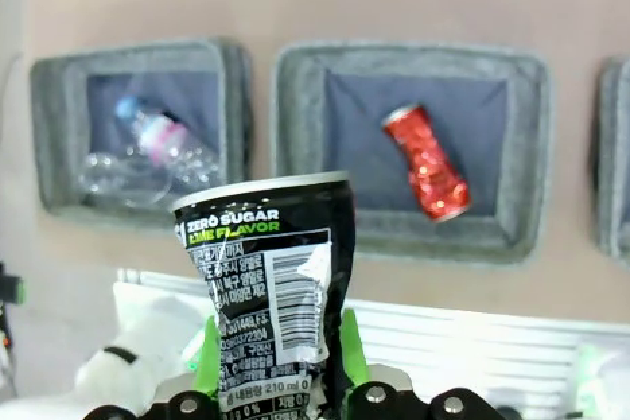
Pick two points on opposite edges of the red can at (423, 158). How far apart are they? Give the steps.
Actual span ≈ 12.6 cm
Edge pixels: (397, 111), (455, 216)
Span in the image = √((455 - 397)² + (216 - 111)²) = 120 px
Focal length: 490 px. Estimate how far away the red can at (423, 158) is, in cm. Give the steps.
Distance = focal length × actual span / span in the image = 490 × 12.6 / 120 = 51.5 cm
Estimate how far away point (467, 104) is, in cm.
50.5
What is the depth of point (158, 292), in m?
0.88
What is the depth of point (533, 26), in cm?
46.1
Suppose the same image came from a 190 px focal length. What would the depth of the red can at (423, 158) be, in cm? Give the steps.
Distance = focal length × actual span / span in the image = 190 × 12.6 / 120 = 19.9 cm
